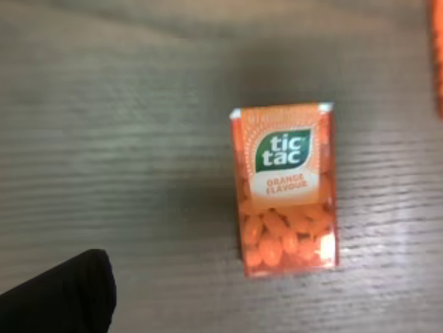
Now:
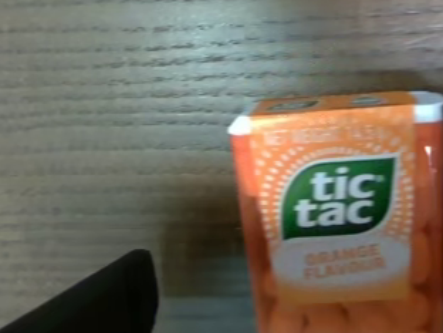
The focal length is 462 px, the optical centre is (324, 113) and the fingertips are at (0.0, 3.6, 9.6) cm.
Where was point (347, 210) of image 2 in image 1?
[287, 156]
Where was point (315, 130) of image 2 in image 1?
[273, 115]
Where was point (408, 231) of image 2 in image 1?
[318, 166]
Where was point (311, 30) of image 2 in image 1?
[263, 75]
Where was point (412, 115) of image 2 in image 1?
[316, 109]
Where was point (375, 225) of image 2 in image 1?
[301, 163]
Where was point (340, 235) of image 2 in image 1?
[284, 169]
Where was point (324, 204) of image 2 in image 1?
[276, 153]
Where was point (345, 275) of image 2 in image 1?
[287, 191]
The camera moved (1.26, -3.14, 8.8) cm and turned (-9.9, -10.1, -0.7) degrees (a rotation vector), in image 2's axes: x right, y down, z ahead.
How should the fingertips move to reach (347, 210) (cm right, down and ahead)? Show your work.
In image 1: (287, 156)
Lens distortion: small
Corrected for the turn = (287, 156) rotated by (9.9, 10.1, 0.7) degrees = (369, 76)
Disparity in y = 76 - 210 = -134 px
Pixels from centre = 76 - 113 = -37 px
Depth = (focal length * move down - pixels from centre * move ahead) / disparity = (462 * (-3.14) - (-37) * 8.8) / (-134) = (-1450.68 - (-325.6)) / (-134) = -1125.08 / (-134) = 8.4 cm
Right of the camera = (x - centre x) * depth / focal length = (347 - 324) * 8.4 / 462 = 0.4 cm
Down from the camera = (y - centre y) * depth / focal length = (210 - 113) * 8.4 / 462 = 1.8 cm
From the fingertips = (right, down, depth) - fingertips = (0.4, 1.8, 8.4) - (0.0, 3.6, 9.6) = (0.4, -1.8, -1.2) cm
If I closed now, would that point be between the fingertips? no
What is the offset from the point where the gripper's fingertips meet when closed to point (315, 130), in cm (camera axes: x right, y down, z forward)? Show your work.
In image 1: (273, 115)
Lens distortion: small
Corrected for the turn = (273, 115) rotated by (9.9, 10.1, 0.7) degrees = (355, 34)
Disparity in y = 34 - 130 = -96 px
Pixels from centre = 34 - 113 = -79 px
Depth = (focal length * move down - pixels from centre * move ahead) / disparity = (462 * (-3.14) - (-79) * 8.8) / (-96) = (-1450.68 - (-695.2)) / (-96) = -755.48 / (-96) = 7.9 cm
Right of the camera = (x - centre x) * depth / focal length = (315 - 324) * 7.9 / 462 = -0.2 cm
Down from the camera = (y - centre y) * depth / focal length = (130 - 113) * 7.9 / 462 = 0.3 cm
From the fingertips = (right, down, depth) - fingertips = (-0.2, 0.3, 7.9) - (0.0, 3.6, 9.6) = (-0.2, -3.3, -1.7) cm
If I closed now, would that point be between the fingertips? no
